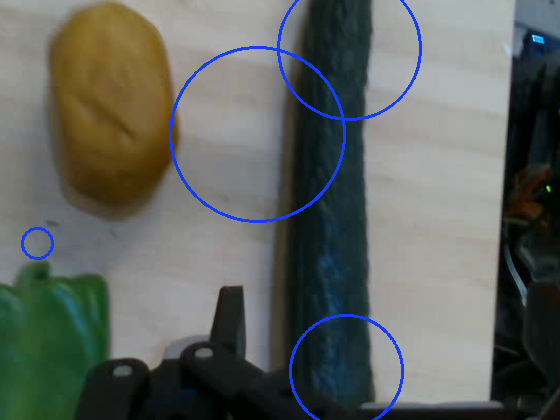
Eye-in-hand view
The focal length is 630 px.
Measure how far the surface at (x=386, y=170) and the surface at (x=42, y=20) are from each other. 19.1 cm
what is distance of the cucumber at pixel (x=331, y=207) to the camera 28.5 cm
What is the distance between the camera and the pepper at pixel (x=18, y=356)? 22.3 cm
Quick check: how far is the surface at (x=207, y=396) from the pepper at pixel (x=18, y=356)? 13.0 cm
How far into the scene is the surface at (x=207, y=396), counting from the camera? 12.1 cm
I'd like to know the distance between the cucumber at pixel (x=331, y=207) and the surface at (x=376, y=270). 5.0 cm
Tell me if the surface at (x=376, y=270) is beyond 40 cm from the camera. No
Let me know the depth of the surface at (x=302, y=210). 28.9 cm
